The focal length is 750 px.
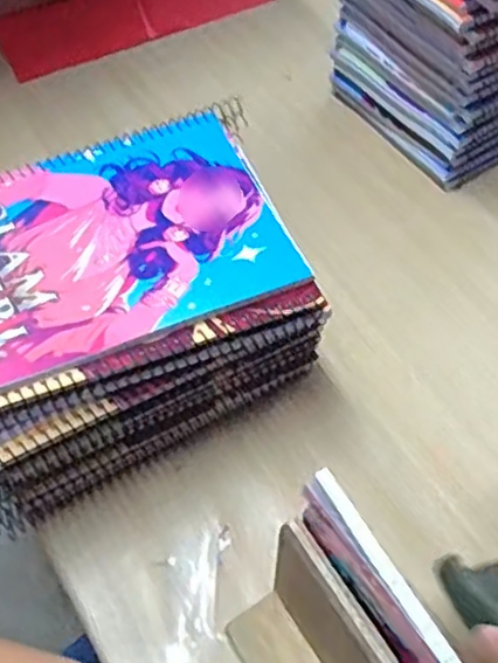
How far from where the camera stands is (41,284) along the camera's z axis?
407mm

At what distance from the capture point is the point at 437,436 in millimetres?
490

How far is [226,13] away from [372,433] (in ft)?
1.65

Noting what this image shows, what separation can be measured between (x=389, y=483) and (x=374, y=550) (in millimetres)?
189

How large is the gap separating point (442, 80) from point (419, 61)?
0.097 feet

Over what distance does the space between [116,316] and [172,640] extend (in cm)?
17.9

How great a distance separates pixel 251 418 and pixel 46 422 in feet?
0.51

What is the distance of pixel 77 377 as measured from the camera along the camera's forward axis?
38.1cm

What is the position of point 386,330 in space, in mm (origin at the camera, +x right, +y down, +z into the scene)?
(98, -1, 533)

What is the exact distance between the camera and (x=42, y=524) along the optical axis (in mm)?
456

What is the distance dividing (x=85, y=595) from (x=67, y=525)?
0.04m

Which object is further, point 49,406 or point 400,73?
point 400,73

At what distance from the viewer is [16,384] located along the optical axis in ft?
1.22

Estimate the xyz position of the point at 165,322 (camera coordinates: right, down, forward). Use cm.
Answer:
(-4.3, -0.5, 39.0)

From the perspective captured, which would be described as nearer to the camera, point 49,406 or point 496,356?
point 49,406

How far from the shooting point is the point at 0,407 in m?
0.37

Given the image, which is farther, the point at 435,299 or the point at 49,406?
the point at 435,299

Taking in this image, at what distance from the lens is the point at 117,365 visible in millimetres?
386

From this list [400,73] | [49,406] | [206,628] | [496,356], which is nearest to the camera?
[49,406]

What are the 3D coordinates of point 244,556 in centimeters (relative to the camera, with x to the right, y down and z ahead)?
(-0.2, 13.2, 44.9)

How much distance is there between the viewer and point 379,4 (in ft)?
1.93

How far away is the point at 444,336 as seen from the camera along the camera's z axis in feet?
1.75

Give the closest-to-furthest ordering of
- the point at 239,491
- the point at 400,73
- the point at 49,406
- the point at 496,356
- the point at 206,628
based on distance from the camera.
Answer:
the point at 49,406
the point at 206,628
the point at 239,491
the point at 496,356
the point at 400,73
